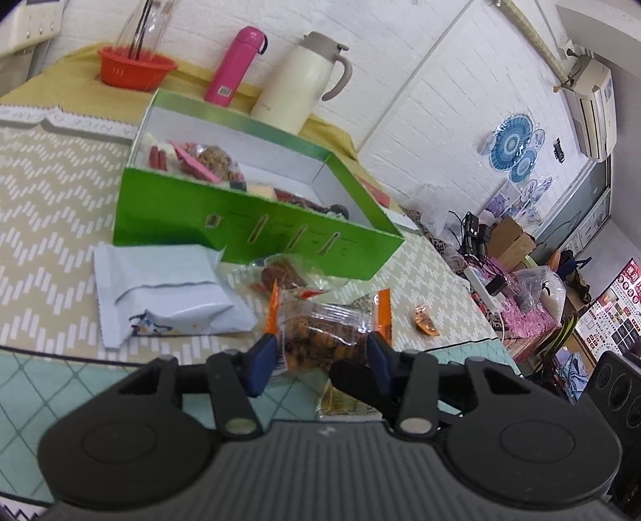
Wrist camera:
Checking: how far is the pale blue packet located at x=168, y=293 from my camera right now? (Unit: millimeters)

155 millimeters.

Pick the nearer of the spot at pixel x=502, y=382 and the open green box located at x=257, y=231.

The spot at pixel x=502, y=382.

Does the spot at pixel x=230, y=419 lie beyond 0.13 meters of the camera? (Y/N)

N.

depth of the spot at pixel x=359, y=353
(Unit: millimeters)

147 millimeters.

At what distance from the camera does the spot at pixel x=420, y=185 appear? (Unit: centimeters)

109.5 centimeters.

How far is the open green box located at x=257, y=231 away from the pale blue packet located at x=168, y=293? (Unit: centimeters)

9.0 centimeters.

